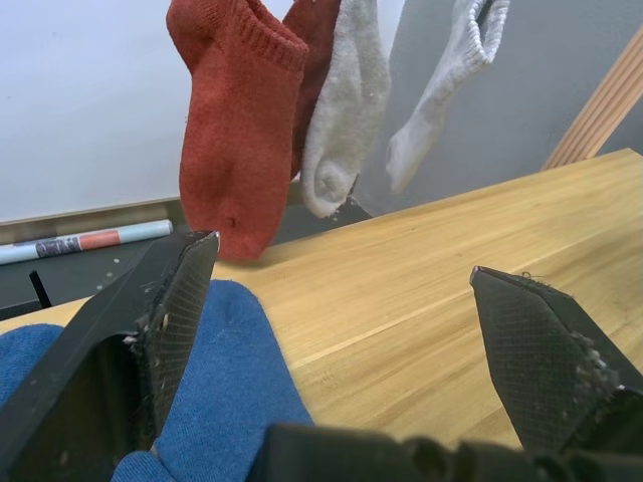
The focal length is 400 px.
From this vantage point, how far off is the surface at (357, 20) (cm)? Looks like 23.3 centimeters.
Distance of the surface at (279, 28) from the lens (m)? Around 0.203 meters.
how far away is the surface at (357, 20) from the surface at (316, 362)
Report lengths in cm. Somewhere around 20.8 centimeters.
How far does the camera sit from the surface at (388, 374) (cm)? Depth: 25.4 centimeters.
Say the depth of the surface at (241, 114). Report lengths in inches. Looks like 9.1 inches.
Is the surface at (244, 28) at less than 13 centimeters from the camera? no
